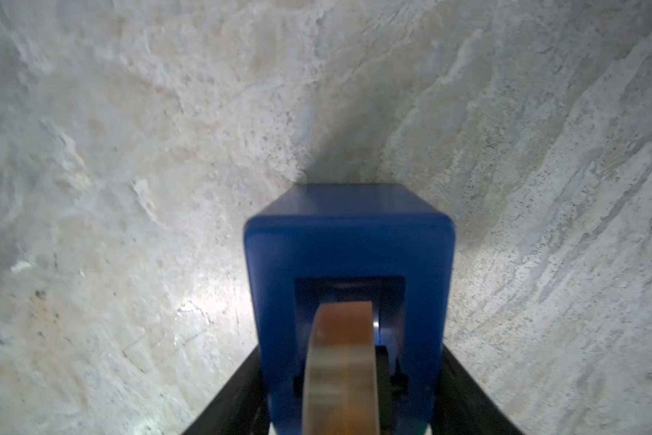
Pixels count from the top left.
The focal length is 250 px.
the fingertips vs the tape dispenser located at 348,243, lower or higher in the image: lower
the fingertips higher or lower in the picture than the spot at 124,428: higher
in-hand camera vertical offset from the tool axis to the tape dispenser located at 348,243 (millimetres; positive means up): 52
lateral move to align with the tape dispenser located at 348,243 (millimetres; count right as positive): 1
